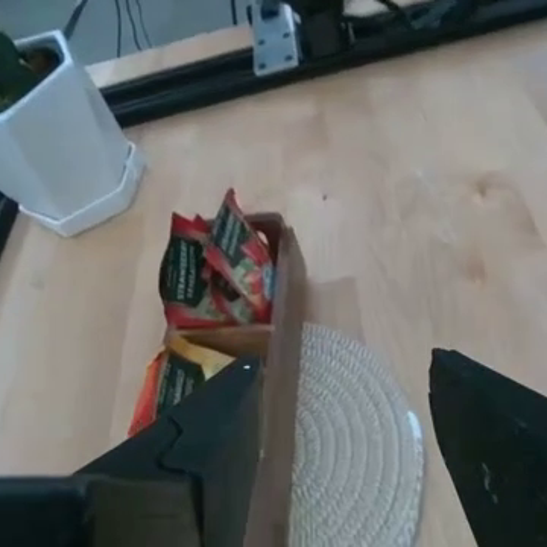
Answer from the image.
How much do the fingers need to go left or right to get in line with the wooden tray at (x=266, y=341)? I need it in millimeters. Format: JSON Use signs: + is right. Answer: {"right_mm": -29}
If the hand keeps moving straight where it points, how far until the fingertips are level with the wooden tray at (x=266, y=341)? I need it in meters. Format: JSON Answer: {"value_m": 0.177}
